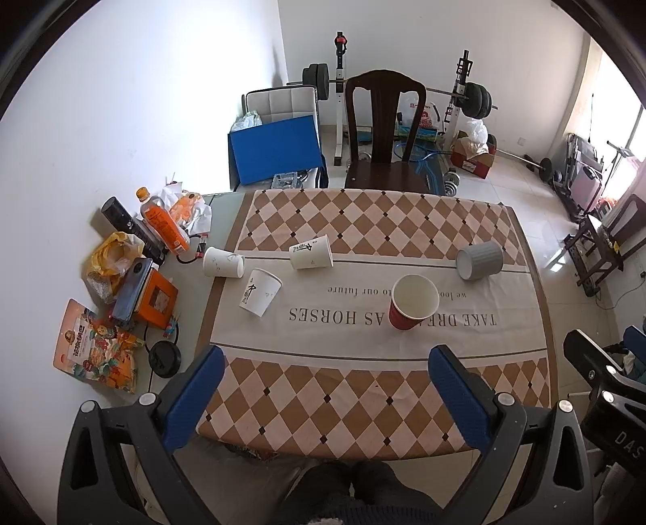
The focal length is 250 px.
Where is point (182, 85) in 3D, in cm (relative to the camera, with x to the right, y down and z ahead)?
(-50.5, -67.0, 57.9)

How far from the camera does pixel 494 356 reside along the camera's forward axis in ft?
1.45

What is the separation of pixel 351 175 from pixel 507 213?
82.1 centimetres

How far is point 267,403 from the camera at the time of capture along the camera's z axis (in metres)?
0.43

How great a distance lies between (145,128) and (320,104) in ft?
6.37

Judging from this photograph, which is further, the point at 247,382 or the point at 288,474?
the point at 288,474

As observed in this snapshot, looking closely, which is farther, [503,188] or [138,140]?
[503,188]

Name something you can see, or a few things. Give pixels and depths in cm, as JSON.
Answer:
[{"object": "checkered cloth", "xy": [363, 226], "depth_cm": 63.6}, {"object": "table", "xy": [404, 424], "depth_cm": 39.6}]

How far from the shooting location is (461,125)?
1.69 meters

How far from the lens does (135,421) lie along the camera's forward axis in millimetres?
52

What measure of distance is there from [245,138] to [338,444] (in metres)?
1.26

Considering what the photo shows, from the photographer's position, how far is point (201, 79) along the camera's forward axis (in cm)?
66.9

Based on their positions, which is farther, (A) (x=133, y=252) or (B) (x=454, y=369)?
(A) (x=133, y=252)

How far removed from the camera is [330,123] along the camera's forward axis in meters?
2.16

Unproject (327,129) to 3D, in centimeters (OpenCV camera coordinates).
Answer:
(3.1, -146.1, 220.3)

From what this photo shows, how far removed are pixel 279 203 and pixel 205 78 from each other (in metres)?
0.70

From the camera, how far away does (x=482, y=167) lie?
173.9 cm

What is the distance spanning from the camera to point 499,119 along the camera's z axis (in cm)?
168.7
